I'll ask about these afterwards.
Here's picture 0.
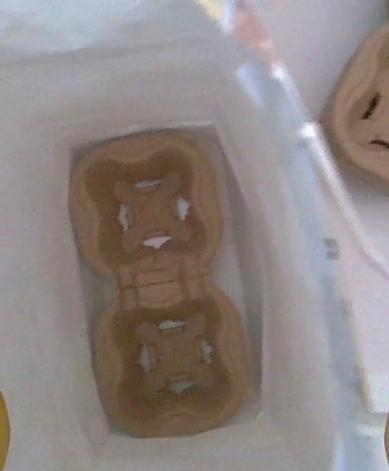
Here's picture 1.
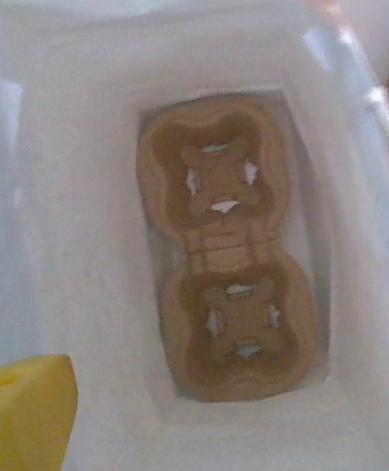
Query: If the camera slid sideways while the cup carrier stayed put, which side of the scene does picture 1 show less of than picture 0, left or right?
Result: right
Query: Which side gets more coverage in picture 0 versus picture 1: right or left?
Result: right
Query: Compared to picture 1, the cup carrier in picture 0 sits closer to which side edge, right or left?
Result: left
